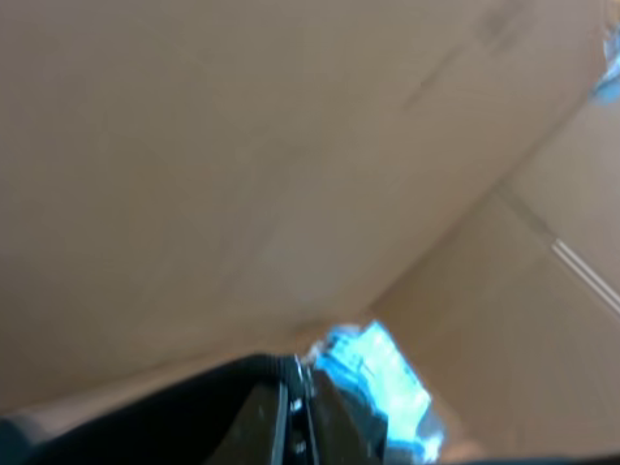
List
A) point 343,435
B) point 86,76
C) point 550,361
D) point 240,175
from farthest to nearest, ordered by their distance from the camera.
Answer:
1. point 550,361
2. point 240,175
3. point 86,76
4. point 343,435

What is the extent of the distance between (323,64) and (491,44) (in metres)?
0.239

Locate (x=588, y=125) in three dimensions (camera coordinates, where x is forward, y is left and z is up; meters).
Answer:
(0.841, -0.546, 0.210)

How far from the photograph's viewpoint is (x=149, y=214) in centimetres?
34.1

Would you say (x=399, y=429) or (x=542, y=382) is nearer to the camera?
(x=399, y=429)

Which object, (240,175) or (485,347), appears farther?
(485,347)

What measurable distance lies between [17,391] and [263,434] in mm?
504

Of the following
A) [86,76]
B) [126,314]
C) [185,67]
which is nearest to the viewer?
[86,76]

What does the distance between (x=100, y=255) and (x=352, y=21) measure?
0.271 meters

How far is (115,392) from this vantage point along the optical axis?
0.595 metres

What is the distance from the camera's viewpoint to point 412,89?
1.425ft

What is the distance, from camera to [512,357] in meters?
0.955

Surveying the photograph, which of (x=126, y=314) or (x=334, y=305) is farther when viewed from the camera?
(x=334, y=305)

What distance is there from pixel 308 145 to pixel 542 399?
2.791 ft

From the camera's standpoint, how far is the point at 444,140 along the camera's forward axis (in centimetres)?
59.0

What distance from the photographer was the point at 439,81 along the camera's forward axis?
1.494 feet

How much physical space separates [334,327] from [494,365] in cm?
37.8

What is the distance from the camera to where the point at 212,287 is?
1.702 feet

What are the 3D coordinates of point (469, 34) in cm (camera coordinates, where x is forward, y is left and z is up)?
(41.8, -15.6, 19.4)

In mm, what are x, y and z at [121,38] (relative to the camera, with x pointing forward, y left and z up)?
(219, 99, 102)

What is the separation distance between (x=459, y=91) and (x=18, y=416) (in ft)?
2.117

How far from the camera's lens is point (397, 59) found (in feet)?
1.245

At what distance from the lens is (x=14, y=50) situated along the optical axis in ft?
0.635
